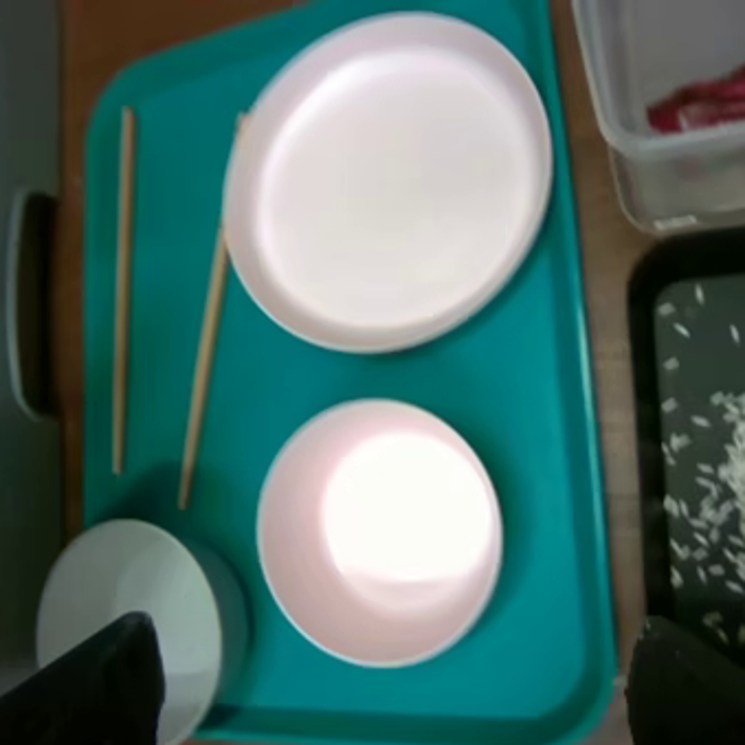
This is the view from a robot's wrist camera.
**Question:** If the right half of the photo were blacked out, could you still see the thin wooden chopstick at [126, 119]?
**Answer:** yes

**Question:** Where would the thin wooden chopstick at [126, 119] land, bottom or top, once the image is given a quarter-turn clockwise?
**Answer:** top

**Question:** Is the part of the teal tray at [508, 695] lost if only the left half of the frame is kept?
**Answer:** yes

